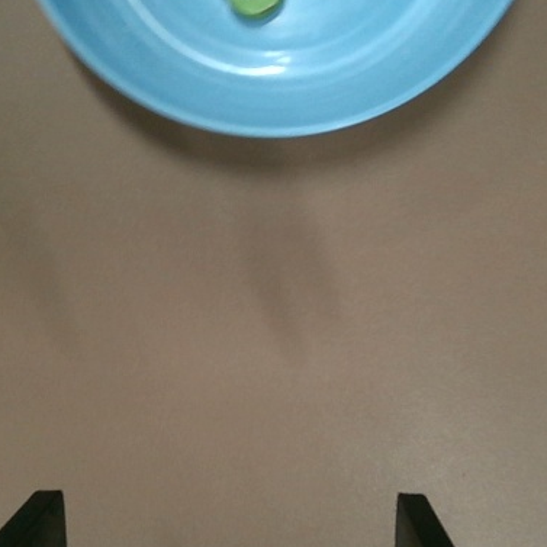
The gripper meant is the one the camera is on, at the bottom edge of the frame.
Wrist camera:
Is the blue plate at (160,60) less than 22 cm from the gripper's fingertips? Yep
